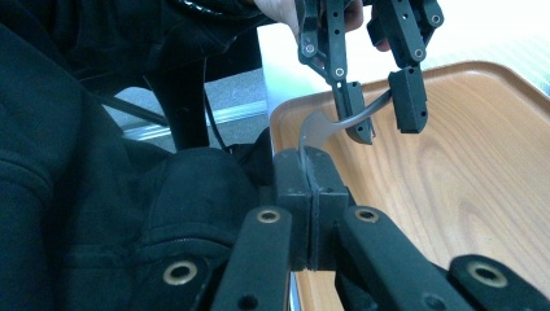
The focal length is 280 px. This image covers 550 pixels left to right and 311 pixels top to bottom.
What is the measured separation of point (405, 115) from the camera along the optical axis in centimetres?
17.7

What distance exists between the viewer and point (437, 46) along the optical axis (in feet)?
1.223

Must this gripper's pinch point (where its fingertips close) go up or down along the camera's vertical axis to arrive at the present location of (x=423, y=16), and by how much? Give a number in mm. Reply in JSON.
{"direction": "up", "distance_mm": 92}

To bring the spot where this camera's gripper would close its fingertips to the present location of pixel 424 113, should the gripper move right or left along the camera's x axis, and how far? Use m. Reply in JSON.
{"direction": "right", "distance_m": 0.083}

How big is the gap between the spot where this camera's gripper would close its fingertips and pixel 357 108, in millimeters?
82

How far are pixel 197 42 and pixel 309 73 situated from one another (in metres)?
0.155

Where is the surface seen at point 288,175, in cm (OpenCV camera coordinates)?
(0.5, 0.7, 9.6)

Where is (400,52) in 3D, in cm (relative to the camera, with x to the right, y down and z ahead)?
(8.0, -6.5, 17.8)

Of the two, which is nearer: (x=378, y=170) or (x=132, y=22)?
(x=378, y=170)

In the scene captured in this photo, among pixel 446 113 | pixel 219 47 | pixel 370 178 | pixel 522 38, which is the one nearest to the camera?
pixel 370 178

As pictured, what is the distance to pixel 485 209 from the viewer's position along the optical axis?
0.218 m

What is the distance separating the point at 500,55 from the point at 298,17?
308mm

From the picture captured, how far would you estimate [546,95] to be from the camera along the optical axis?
284 millimetres

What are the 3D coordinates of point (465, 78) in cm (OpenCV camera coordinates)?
(21.6, -8.7, 31.7)

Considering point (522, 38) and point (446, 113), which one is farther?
point (522, 38)

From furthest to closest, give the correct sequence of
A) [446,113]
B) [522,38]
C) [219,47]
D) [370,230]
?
[522,38] → [219,47] → [446,113] → [370,230]

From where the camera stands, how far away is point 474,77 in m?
0.316

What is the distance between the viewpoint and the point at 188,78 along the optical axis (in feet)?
1.435

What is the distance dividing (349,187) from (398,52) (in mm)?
121

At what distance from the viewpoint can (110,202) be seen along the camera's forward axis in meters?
0.251

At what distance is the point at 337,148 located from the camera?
28.6 centimetres

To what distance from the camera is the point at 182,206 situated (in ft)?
0.810

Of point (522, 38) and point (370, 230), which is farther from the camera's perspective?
point (522, 38)

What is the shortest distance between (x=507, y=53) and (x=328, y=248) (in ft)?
1.294

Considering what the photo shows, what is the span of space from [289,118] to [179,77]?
0.206 m

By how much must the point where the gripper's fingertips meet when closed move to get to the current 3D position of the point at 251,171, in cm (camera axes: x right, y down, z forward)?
(-4.1, 1.6, 27.1)

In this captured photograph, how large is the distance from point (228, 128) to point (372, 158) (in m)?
1.290
